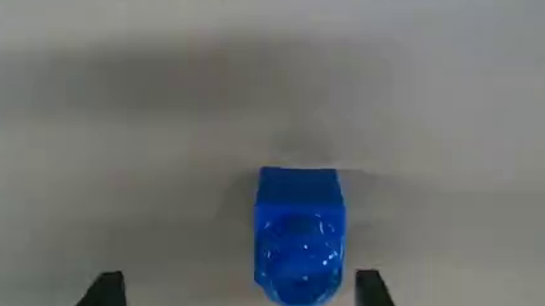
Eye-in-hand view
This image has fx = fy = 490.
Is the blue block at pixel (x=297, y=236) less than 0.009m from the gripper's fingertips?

no

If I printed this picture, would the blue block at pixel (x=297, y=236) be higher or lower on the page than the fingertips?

higher

